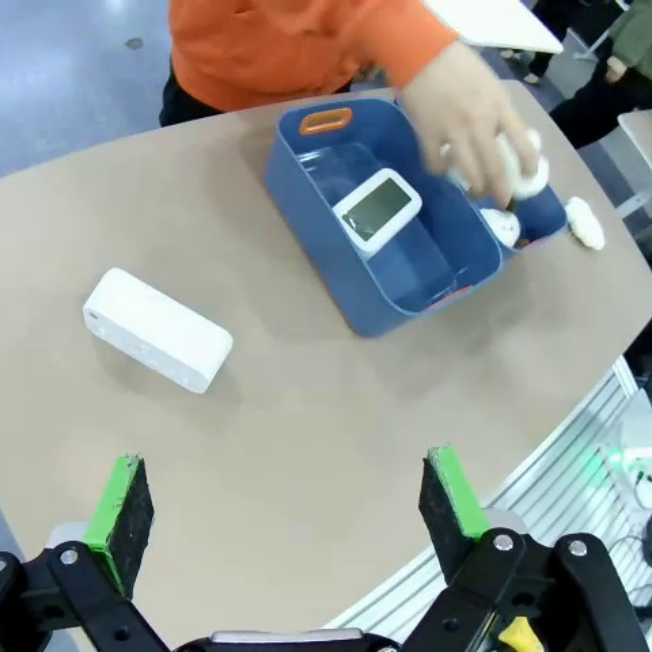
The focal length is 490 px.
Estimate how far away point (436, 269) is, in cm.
63.2
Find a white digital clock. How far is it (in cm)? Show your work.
Location: (379, 207)
Opposite edges: (356, 188), (397, 232)
Span in the image = √((397 - 356)² + (232 - 188)²) = 60 px
Actual span ≈ 7.1 cm
Distance from the camera = focal length × actual span / span in the image = 490 × 7.1 / 60 = 58.0 cm
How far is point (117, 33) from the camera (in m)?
1.787
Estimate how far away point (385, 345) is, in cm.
57.3
